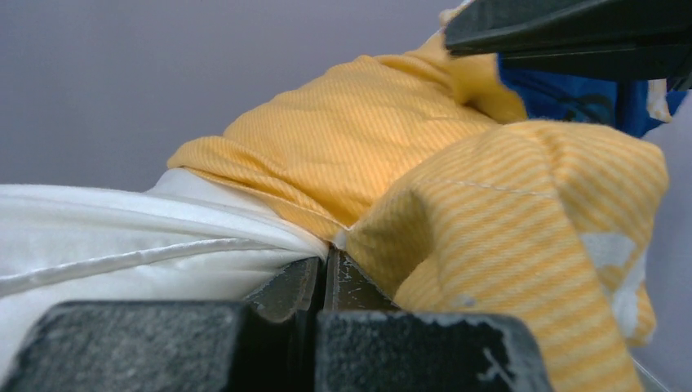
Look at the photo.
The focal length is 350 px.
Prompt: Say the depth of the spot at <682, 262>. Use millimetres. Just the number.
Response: 471

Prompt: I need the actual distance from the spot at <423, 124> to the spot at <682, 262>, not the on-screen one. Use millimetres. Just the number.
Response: 531

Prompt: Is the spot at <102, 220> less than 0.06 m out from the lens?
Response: No

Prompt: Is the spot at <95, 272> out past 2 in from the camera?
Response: Yes

